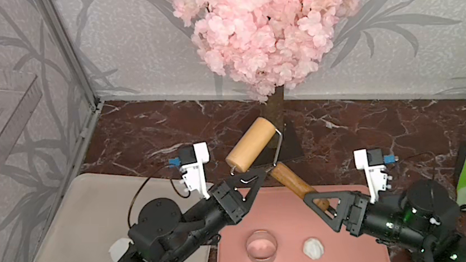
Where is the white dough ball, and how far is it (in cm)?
(313, 248), 89.9 cm
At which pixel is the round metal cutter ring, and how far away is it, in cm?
(261, 245), 93.7 cm
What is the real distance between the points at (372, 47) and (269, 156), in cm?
41.8
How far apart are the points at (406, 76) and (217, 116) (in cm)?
57.2
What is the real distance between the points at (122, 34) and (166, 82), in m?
0.19
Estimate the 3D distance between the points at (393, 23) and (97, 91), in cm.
88.0
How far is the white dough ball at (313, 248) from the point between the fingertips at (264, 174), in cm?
29.7
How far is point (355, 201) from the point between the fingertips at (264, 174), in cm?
15.6
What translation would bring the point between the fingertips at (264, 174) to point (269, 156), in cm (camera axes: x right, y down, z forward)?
1.0, -0.9, 40.2
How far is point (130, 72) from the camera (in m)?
1.20
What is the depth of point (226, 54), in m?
0.70
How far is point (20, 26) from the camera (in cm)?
93.7
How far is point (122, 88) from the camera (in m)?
1.24
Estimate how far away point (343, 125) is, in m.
1.16
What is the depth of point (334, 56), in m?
1.17
